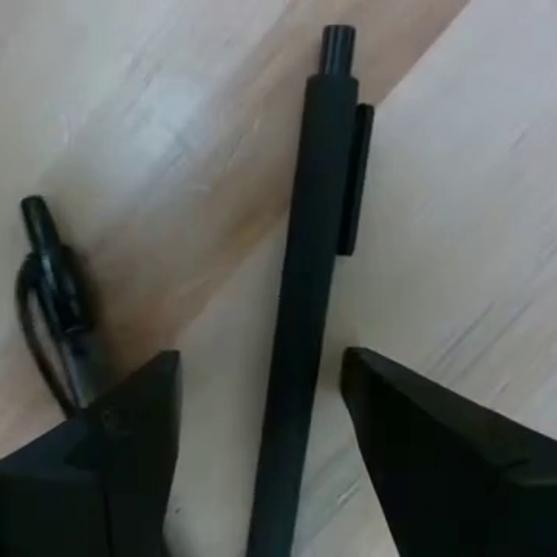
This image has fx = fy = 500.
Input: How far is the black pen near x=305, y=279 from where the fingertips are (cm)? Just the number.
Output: 2.4
